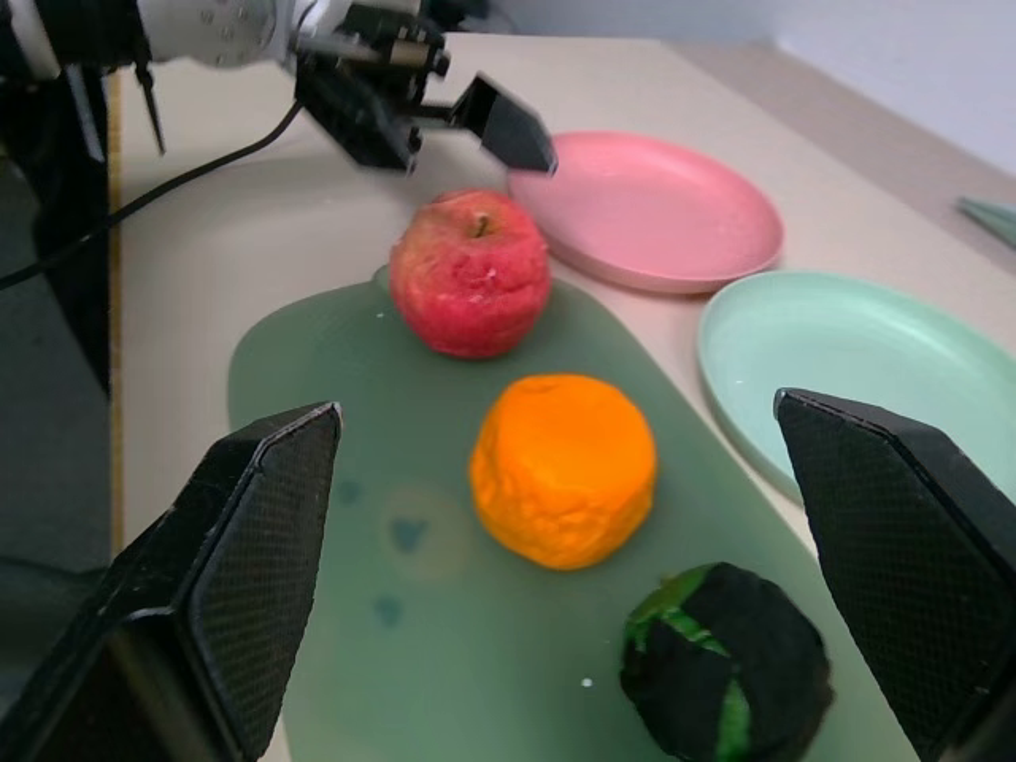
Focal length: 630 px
Question: Suppose the image were accidentally flipped horizontally. Would the dark green-black ball then show up to the left or right of the orange fruit at 562,464?
Answer: left

Question: Which way, left or right in the image, would the dark green-black ball be shoved if the orange fruit at 562,464 were pushed straight into it?
Answer: right

Question: If pixels are streamed from the bottom row upward, does the dark green-black ball arrive before the orange fruit at 562,464?
Answer: yes

